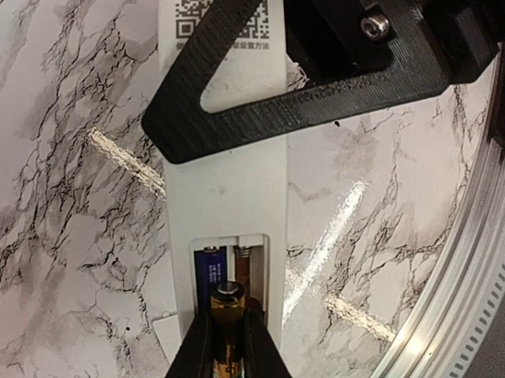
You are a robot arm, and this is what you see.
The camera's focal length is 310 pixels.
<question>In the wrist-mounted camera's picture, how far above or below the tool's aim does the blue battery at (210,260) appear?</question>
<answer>up 2.3 cm</answer>
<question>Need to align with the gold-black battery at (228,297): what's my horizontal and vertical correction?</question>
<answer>right 0.0 cm, then up 1.5 cm</answer>
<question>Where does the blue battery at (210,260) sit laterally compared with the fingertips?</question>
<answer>left 0.5 cm</answer>
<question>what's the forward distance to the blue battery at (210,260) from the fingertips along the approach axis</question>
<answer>0.7 cm</answer>
